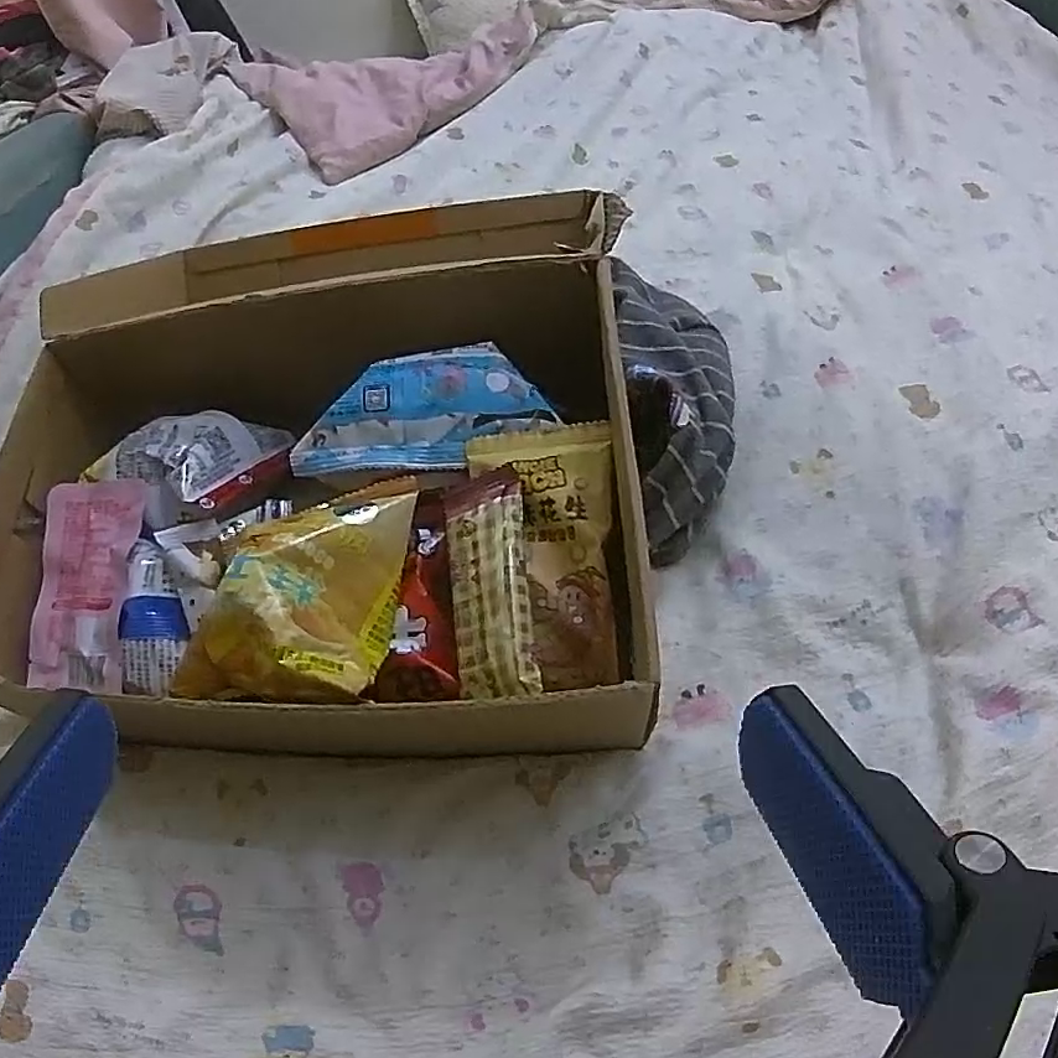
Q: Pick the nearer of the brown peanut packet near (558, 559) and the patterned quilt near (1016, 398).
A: the brown peanut packet
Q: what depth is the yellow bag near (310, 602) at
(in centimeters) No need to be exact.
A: 25 cm
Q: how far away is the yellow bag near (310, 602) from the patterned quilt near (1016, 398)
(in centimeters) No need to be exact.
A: 38 cm
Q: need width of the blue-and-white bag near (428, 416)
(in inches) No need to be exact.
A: 2 in
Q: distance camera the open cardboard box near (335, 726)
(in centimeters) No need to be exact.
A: 24 cm
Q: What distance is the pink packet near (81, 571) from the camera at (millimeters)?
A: 323 mm
